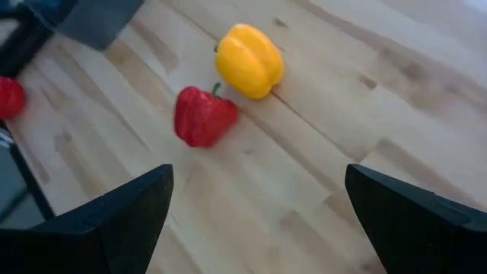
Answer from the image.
How much left-right adjustment before the fingers are lined up with the red pepper at (202, 115) (m)?
Answer: 0.06 metres left
Am I, at my fingertips, closer than 0.08 metres to the yellow pepper at (249, 62)? (yes/no)
Answer: No
how far ahead along the gripper direction is the red pepper at (202, 115)
I need it in m.
Answer: ~0.18 metres
